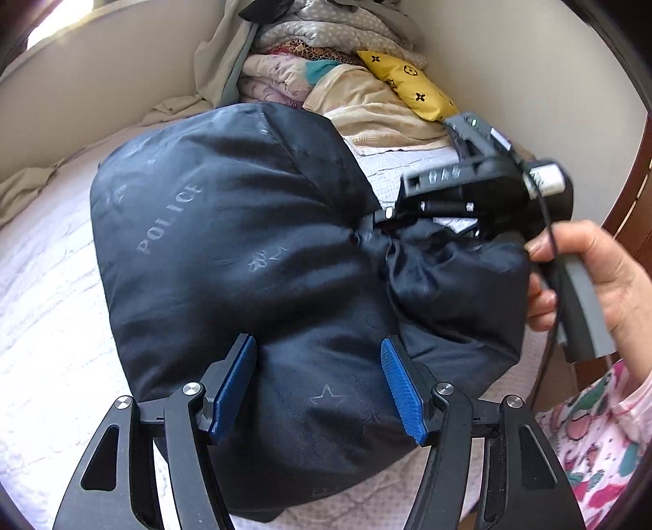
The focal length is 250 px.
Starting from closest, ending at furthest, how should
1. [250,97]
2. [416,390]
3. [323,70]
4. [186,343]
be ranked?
1. [416,390]
2. [186,343]
3. [323,70]
4. [250,97]

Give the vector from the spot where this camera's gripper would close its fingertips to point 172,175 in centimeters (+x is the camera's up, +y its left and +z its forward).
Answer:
(10.4, 9.8, 0.8)

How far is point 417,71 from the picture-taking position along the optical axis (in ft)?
1.586

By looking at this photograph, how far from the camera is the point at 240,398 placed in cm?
8.7

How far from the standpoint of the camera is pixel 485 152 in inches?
5.49

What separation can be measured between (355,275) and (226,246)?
0.233 ft

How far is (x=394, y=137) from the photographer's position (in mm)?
472

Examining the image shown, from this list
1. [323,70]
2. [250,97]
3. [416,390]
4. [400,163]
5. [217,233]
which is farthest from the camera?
[250,97]

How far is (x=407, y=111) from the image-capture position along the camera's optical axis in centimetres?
52.1

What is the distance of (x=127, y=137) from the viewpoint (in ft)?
1.692

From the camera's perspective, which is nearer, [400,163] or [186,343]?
[186,343]

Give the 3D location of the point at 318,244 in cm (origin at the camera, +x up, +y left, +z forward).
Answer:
(1.8, 0.0, 13.6)

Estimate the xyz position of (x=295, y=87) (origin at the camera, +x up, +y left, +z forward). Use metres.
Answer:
(0.485, 0.059, 0.507)

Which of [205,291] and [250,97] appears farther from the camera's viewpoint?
[250,97]

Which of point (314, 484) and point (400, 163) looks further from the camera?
point (400, 163)

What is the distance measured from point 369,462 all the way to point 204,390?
8.4 cm

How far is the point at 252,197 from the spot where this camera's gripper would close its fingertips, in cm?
9.0

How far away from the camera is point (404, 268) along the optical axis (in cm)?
14.4

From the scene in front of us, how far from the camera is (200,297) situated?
11.2 centimetres

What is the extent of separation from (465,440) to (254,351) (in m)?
0.094

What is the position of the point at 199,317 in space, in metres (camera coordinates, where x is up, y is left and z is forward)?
(-0.020, 0.057, 0.110)

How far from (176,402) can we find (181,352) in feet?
0.136

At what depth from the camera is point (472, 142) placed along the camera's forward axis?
0.151 metres

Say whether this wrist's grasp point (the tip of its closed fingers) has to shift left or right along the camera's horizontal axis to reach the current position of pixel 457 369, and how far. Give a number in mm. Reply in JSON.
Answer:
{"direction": "right", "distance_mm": 75}

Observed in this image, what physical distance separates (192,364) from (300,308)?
0.197ft

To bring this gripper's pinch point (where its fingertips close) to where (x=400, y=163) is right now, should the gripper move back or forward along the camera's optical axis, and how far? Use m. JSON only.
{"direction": "forward", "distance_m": 0.288}

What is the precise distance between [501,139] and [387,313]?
160 millimetres
